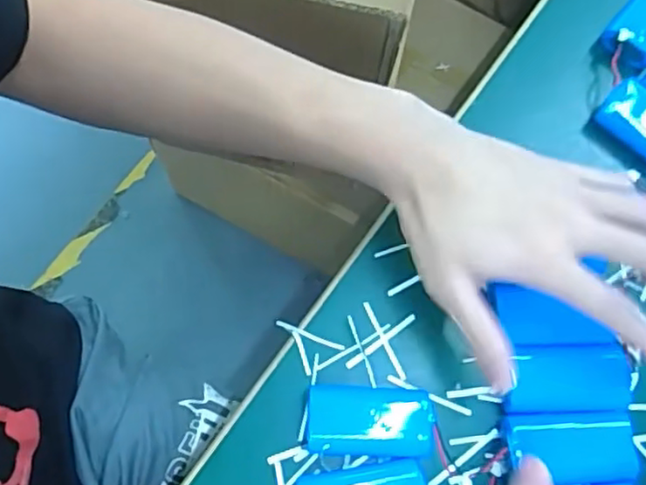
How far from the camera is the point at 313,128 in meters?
0.362

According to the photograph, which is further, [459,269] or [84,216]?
[84,216]

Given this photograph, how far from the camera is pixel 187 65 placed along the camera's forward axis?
1.172 feet

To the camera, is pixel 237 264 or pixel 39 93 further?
pixel 237 264

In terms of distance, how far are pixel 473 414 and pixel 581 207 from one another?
0.424 ft

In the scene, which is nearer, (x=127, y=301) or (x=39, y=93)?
(x=39, y=93)

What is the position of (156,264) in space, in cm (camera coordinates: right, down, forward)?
(-28.4, 3.7, 111.2)

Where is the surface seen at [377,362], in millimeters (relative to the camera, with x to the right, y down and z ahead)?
(32, 70, 390)

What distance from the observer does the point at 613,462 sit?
1.204 feet

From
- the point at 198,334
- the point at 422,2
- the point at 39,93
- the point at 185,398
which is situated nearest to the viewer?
the point at 39,93

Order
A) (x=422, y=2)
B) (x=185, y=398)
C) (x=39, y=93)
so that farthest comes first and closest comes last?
(x=422, y=2), (x=185, y=398), (x=39, y=93)

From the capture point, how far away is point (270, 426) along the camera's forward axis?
0.377 metres

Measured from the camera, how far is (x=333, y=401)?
36.7cm

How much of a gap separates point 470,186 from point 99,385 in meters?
0.338

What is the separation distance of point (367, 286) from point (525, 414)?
4.47 inches

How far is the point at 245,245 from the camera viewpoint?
1.104 m

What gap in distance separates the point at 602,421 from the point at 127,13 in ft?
1.131

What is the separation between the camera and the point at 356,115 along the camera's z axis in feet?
1.190

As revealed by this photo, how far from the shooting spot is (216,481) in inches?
14.40

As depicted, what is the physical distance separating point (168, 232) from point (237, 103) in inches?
31.75

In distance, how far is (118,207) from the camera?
1.145m

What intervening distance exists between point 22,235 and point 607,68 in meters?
0.938

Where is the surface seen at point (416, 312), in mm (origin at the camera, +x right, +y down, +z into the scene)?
(56, 42, 400)
